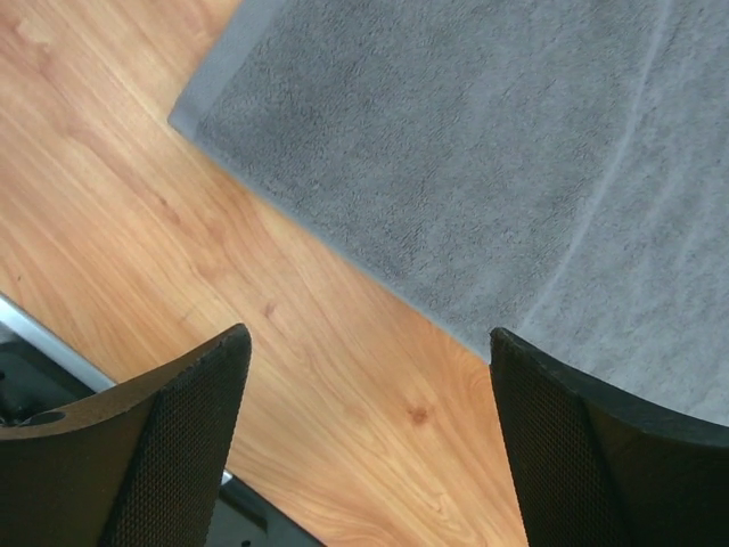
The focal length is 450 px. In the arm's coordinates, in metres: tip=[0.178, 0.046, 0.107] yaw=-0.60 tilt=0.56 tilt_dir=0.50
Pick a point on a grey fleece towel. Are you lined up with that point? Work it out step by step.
Grey fleece towel: pixel (515, 160)
Where the gripper would land: (319, 249)
Error right in the image ≈ 0.111 m
Error up in the image ≈ 0.045 m
Image right, in the arm's axes = (cos(yaw), sin(yaw)) = (cos(-0.60), sin(-0.60)) = (0.825, -0.565)
Image up, in the arm's axes = (-sin(yaw), cos(yaw)) = (0.565, 0.825)
Move = error right * image right + error up * image up = 0.111 * (0.825, -0.565) + 0.045 * (0.565, 0.825) = (0.117, -0.026) m
Target = tip + move = (0.178, 0.046) + (0.117, -0.026) = (0.295, 0.020) m
Length of the move = sqrt(0.117^2 + (-0.026)^2) = 0.120 m
Lined up (within 0.02 m)? 0.120 >= 0.02, so no
